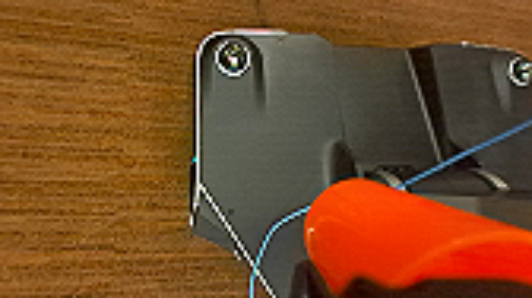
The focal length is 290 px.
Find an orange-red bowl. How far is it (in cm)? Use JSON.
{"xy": [413, 233], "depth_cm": 10.7}
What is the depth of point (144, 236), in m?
0.62
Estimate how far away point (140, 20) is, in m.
0.63
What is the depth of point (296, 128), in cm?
44.3
